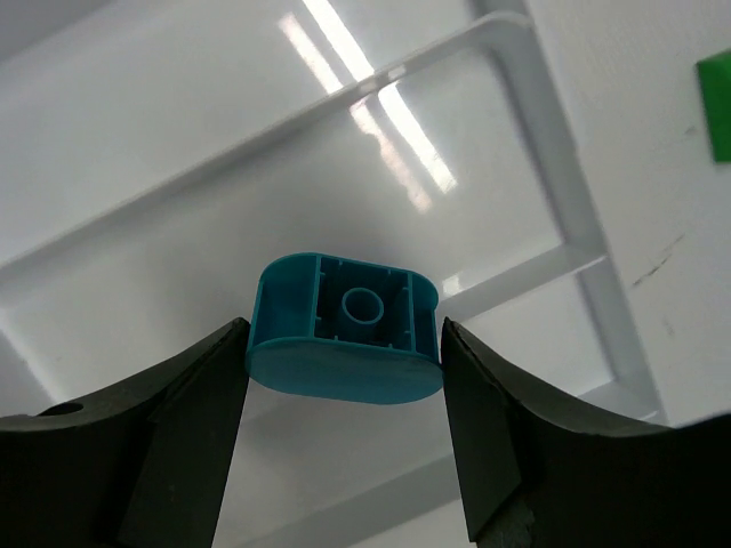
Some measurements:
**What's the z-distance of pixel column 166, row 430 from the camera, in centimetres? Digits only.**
8.2

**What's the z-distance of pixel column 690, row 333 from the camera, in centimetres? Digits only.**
22.9

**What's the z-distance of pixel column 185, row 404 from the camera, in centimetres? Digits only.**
9.1

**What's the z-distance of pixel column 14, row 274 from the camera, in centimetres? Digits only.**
20.3

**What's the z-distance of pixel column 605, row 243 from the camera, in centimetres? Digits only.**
17.5

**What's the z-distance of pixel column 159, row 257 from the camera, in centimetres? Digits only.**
20.4

